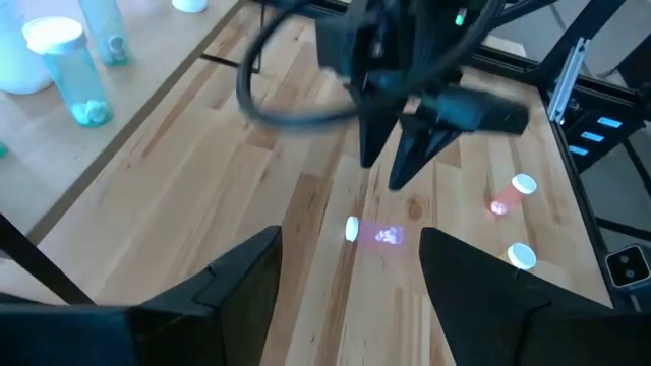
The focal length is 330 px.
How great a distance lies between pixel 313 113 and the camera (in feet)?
1.63

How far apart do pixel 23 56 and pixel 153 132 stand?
0.21 m

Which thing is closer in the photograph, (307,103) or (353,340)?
(353,340)

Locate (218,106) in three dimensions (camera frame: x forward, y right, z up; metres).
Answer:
(0.465, -0.155, 0.113)

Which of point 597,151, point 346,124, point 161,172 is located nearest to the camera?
point 161,172

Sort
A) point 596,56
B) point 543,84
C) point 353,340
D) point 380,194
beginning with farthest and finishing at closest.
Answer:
point 596,56
point 543,84
point 380,194
point 353,340

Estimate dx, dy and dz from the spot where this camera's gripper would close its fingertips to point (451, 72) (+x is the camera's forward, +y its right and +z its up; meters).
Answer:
(0.105, 0.070, 0.093)

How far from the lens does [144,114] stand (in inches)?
9.59

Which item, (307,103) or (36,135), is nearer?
(36,135)

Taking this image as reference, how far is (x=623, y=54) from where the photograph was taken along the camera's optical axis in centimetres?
280.5

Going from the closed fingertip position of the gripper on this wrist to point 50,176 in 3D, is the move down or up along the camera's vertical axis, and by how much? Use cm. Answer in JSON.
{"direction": "up", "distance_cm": 2.5}

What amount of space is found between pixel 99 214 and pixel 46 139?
0.16 m

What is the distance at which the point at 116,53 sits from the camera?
9.89 inches

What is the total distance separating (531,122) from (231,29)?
570mm

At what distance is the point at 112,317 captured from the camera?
0.03 meters

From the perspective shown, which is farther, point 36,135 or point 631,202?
point 631,202

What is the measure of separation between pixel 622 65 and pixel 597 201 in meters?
1.72

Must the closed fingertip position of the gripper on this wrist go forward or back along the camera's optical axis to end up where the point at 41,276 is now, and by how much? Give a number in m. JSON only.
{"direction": "forward", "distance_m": 0.070}

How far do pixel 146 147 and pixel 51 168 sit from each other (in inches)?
8.45

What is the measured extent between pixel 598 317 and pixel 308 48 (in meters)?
0.62

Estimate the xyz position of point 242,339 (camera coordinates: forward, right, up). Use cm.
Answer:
(6.9, -1.8, -3.2)

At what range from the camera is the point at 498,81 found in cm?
66.2

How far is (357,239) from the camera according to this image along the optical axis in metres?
0.38

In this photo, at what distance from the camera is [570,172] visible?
531mm

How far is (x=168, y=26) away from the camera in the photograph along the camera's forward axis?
0.30 metres

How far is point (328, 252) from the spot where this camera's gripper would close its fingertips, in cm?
25.7

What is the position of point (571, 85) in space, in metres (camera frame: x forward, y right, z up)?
(0.620, 0.463, 0.191)
